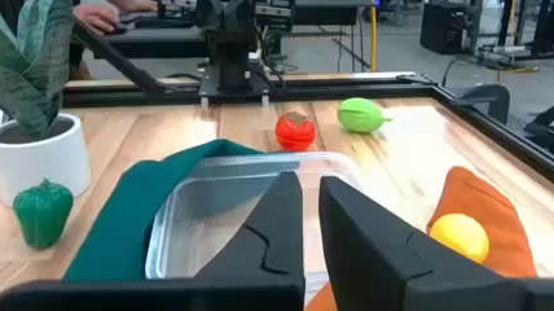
Of the teal cloth located at [109, 259] and the orange cloth located at [471, 197], the fingertips are closer to the teal cloth.
The approach-axis offset between the TCP and the yellow lemon is 19.1 cm.
The yellow lemon is positioned to the gripper's right.
